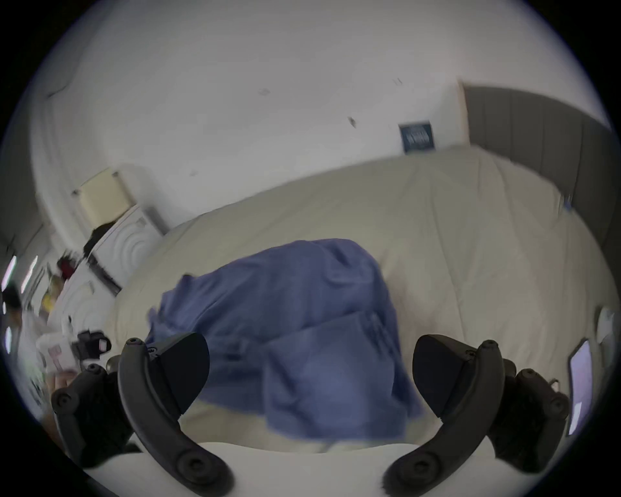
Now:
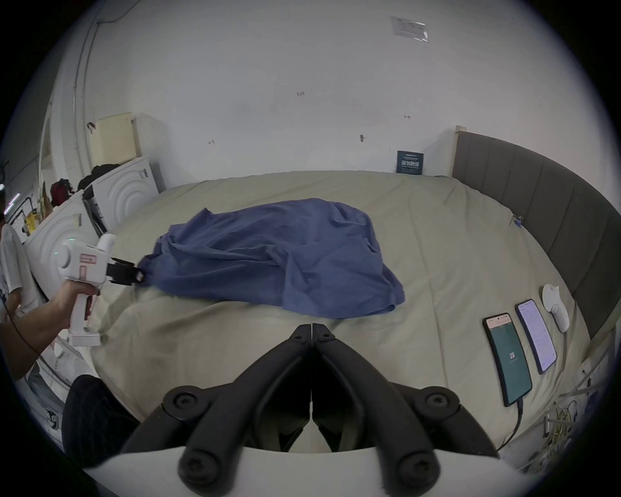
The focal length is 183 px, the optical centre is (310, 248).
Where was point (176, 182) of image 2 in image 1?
[175, 221]
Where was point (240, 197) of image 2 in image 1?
[228, 239]
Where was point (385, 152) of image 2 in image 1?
[383, 131]
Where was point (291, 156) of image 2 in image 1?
[280, 165]
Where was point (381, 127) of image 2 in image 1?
[372, 104]
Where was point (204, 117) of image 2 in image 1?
[178, 151]
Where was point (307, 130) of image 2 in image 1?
[288, 131]
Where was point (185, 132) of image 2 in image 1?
[166, 171]
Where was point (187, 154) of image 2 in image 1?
[176, 192]
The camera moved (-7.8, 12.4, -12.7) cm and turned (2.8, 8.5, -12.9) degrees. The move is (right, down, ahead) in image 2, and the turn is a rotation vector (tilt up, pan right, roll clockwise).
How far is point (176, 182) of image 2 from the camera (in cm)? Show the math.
Same point in image 1: (175, 221)
Lens distortion: too large to triangulate
Depth by eye: about 120.8 cm
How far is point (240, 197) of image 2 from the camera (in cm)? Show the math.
Same point in image 1: (228, 239)
Lens distortion: small
With the camera's turn undone = (228, 239) rotated by (-2.8, -8.5, 12.9) degrees = (197, 225)
Disparity in x = 197 - 240 = -43 px
Pixels from centre = 197 - 310 = -113 px
Depth = (focal length * move right - pixels from centre * move ahead) / disparity = (183 * (-7.8) - (-113) * (-12.7)) / (-43) = (-1427.4 - 1435.1) / (-43) = -2862.5 / (-43) = 66.6 cm
